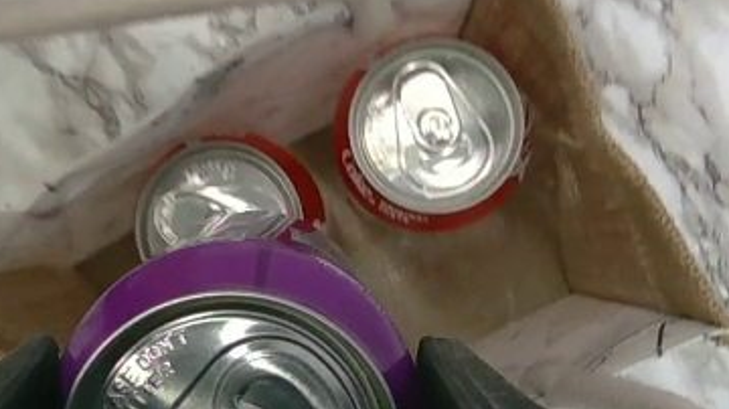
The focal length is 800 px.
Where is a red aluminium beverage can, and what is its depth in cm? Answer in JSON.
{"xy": [432, 128], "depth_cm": 24.7}
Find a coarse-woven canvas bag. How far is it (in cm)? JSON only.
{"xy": [582, 274], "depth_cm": 31.2}
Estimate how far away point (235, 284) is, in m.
0.12
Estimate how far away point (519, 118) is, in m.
0.24
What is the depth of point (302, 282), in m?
0.13
